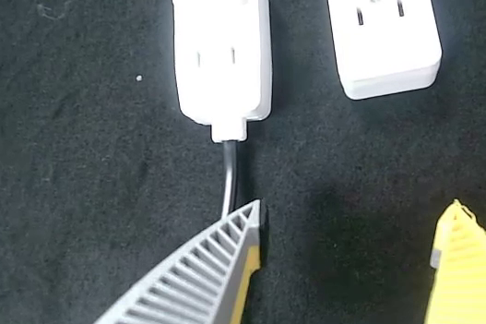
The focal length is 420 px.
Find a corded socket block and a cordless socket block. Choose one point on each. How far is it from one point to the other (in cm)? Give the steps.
Corded socket block: at (221, 51), depth ≈ 13.4 cm
Cordless socket block: at (384, 15), depth ≈ 12.5 cm
Gap in the image plane ≈ 5.0 cm
Depth gap = 13.4 − 12.5 = 0.9 cm
Total distance = √(gap in the image plane² + depth gap²) = √(5.0² + 0.9²) = 5.1 cm
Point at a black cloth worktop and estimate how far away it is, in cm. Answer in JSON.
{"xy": [83, 143], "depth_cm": 16.1}
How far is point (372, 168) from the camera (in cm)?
14.0
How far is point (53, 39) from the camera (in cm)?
17.1
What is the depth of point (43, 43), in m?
0.171
